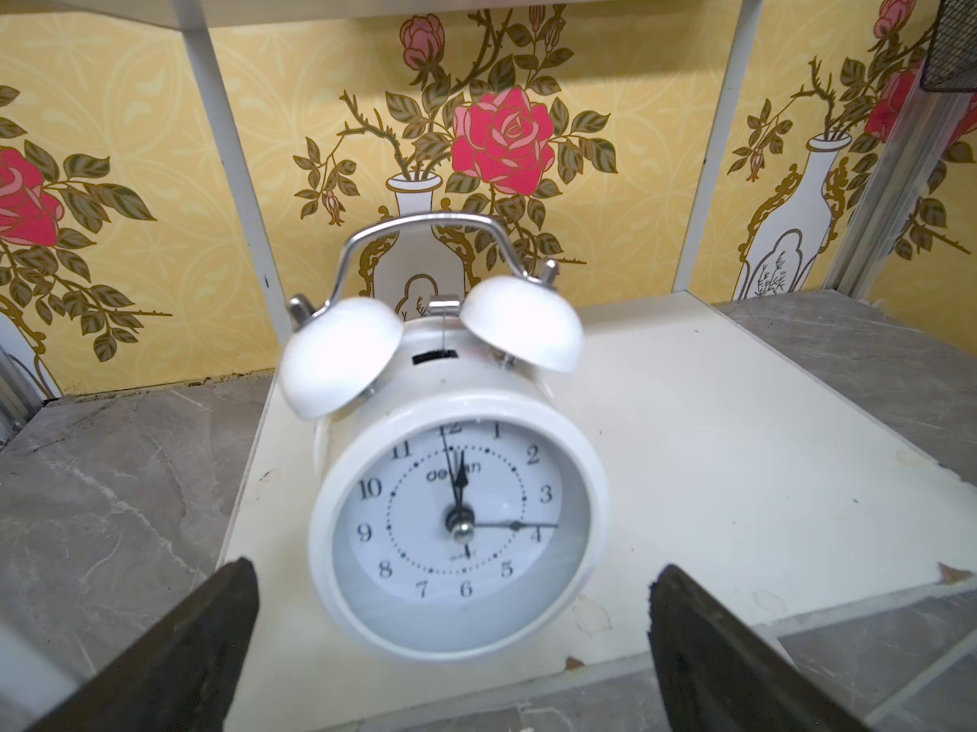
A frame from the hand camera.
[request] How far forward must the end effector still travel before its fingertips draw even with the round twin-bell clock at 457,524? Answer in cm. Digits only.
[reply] 1.0
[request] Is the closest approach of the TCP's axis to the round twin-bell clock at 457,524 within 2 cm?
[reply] yep
